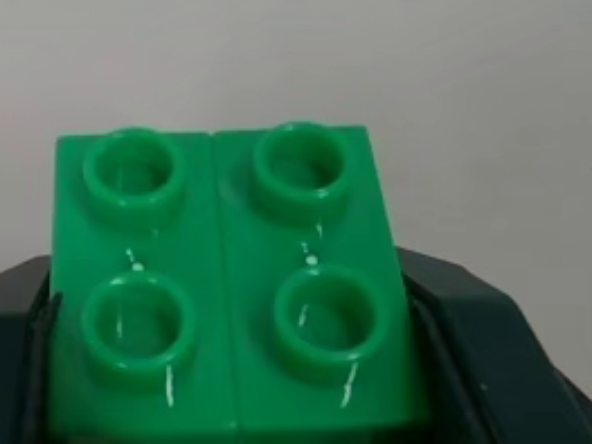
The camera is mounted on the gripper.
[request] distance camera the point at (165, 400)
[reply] It's 7.3 cm away.
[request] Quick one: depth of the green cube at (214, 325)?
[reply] The green cube at (214, 325) sits about 7.8 cm away.
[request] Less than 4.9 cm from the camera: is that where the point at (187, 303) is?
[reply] no
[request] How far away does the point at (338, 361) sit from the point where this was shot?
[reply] Around 7.3 cm.
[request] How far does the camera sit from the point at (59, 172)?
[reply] Somewhere near 8.5 cm.
